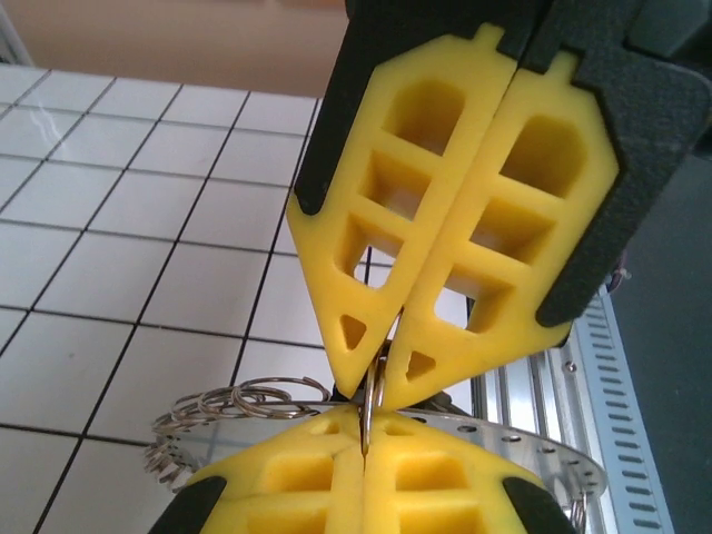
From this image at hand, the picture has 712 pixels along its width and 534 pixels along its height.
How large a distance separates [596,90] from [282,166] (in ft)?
1.627

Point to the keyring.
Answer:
[239,402]

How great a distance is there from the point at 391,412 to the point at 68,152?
23.51 inches

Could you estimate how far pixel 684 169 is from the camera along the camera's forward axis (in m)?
0.564

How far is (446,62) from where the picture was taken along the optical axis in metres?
0.069

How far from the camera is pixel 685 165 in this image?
1.868 ft

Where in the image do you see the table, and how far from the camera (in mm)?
(100, 278), 421 mm

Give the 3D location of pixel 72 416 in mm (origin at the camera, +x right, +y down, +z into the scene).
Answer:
(-219, 115, 340)

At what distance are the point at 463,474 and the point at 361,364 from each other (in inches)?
1.01

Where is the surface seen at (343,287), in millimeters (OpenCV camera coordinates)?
(-2, 3, 80)

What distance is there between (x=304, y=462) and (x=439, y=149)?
0.061 metres

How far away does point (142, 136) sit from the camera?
559mm

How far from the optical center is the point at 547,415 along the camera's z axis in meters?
0.358

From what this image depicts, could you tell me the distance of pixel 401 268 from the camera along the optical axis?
0.249 ft

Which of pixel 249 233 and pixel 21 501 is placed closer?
pixel 21 501

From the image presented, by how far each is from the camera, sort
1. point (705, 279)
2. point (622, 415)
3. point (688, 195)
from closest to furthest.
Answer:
point (622, 415) → point (705, 279) → point (688, 195)

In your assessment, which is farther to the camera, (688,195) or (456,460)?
(688,195)

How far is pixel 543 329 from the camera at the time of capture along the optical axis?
2.89 inches

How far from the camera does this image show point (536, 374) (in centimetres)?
38.0
